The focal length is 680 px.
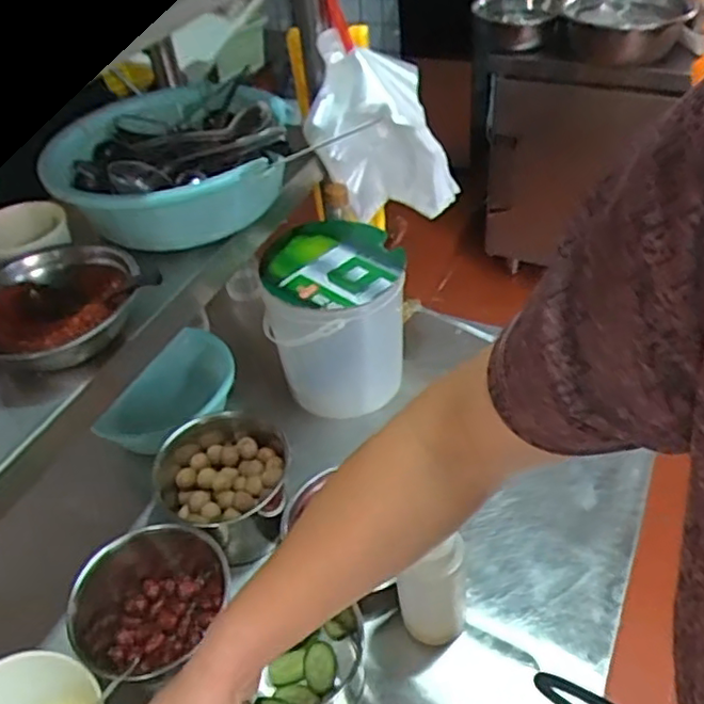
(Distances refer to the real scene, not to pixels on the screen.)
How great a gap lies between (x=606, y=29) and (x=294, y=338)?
1.301 metres

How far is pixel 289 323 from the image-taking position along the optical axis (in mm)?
811

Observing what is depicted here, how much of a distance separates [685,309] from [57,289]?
584 millimetres

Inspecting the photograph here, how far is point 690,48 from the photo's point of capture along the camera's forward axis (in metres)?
1.620

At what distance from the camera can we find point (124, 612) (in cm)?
72.1

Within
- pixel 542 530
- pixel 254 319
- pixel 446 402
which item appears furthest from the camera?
pixel 254 319

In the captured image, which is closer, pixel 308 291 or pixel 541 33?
pixel 308 291

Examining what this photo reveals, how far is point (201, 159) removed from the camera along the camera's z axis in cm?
76.0

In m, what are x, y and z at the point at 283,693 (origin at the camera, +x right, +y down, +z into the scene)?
(-0.068, 0.339, 0.672)

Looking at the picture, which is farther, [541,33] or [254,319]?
[541,33]

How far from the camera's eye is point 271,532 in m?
0.779

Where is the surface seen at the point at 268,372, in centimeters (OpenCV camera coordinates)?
(-12.7, 3.2, 103.2)

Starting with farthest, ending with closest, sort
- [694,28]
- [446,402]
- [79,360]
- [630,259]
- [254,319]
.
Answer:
[694,28] > [254,319] > [79,360] > [446,402] > [630,259]

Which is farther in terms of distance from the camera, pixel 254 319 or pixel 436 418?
pixel 254 319

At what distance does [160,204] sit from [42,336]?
0.165 m

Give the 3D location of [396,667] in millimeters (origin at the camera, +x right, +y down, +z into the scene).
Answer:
(45, 324, 696)

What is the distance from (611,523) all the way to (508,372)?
20.08 inches

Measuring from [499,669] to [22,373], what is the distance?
0.708 meters

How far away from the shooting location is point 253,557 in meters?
0.778

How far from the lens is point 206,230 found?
707mm

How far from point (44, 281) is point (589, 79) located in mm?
1427

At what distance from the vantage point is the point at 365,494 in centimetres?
45.1

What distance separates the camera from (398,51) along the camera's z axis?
2264 millimetres
